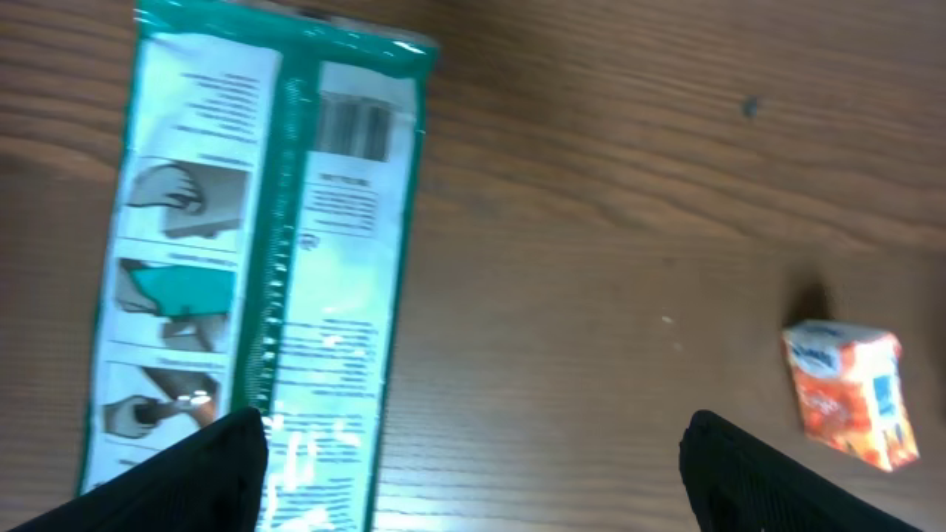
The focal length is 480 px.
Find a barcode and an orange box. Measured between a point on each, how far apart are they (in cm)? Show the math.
Barcode: pixel (356, 120), depth ≈ 23.5 cm
Orange box: pixel (843, 355), depth ≈ 26.2 cm
Difference in the image plane ≈ 28.7 cm
Depth difference = 26.2 − 23.5 = 2.7 cm
Straight-line distance = √(difference in the image plane² + depth difference²) = √(28.7² + 2.7²) = 28.8 cm
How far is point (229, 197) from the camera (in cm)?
22.2
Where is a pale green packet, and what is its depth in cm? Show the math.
Pixel: (274, 135)
Opposite edges: (108, 246), (398, 287)
Span in pixels = √((398 − 108)² + (287 − 246)²) = 293 px
Physical span ≈ 13.1 cm
Distance = focal length × physical span ÷ span in pixels = 480 × 13.1 ÷ 293 = 21.5 cm
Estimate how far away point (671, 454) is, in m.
0.291
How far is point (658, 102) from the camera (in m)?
0.286
